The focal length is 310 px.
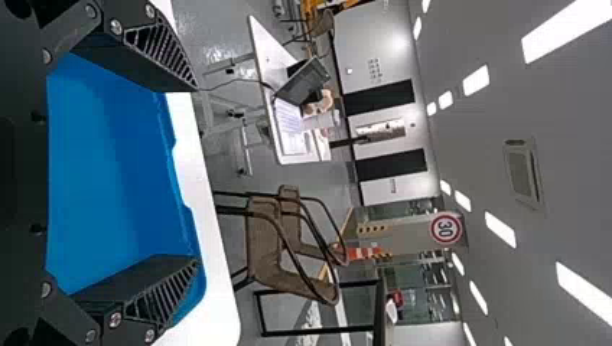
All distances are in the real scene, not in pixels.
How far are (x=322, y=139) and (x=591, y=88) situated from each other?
2.260 metres

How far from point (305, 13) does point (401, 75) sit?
353.5 centimetres

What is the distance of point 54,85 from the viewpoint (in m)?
0.369

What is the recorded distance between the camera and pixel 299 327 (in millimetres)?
3125

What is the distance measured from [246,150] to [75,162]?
2091 mm

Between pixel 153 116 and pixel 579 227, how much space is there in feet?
12.594

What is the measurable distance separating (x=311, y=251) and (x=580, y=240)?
9.241 ft

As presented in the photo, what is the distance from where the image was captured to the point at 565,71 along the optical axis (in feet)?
9.152

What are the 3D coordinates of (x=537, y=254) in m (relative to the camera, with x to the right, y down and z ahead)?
(2.912, 1.069, 3.989)

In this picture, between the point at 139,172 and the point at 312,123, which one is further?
the point at 312,123

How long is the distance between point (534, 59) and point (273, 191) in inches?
113.61

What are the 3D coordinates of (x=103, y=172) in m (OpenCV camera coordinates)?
(-0.257, 0.001, 0.386)

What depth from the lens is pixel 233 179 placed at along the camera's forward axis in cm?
232.9

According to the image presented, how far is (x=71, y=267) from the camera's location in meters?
0.339

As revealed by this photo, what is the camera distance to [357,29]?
8194 mm

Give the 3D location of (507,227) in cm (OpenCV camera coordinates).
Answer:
(306.0, 86.8, 484.8)

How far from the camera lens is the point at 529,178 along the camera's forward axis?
372.4 centimetres

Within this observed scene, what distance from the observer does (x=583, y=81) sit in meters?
2.571

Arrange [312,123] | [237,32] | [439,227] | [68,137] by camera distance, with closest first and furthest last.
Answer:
[68,137] → [312,123] → [237,32] → [439,227]

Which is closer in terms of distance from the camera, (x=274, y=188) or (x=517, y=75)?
(x=274, y=188)

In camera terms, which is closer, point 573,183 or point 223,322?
point 223,322

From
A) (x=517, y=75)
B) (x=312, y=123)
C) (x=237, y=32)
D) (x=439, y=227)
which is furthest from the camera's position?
(x=439, y=227)

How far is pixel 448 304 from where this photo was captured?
33.883ft
